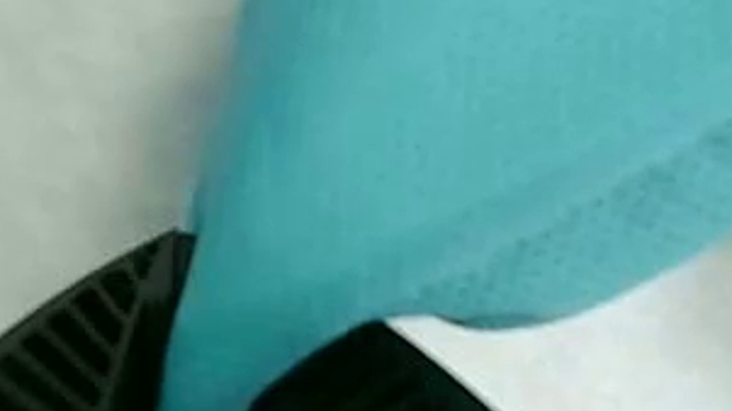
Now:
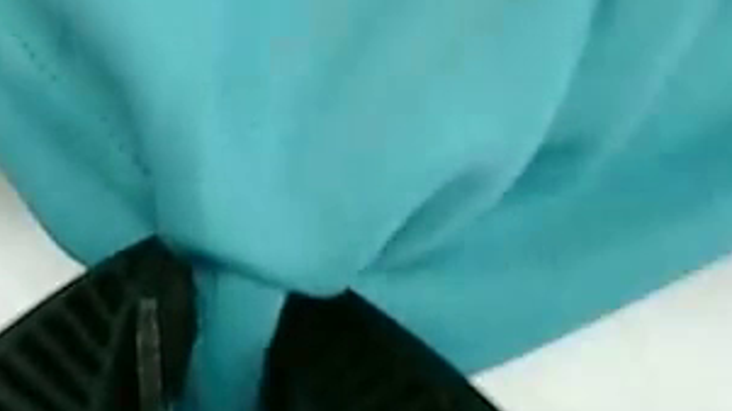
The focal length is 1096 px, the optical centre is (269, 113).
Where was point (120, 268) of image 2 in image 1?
on the gripper
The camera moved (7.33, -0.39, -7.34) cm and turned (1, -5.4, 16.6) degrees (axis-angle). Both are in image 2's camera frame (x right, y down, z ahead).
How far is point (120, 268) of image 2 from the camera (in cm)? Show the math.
Match in image 1: it moves with the camera, so can't triangulate
Depth ≈ 12.6 cm
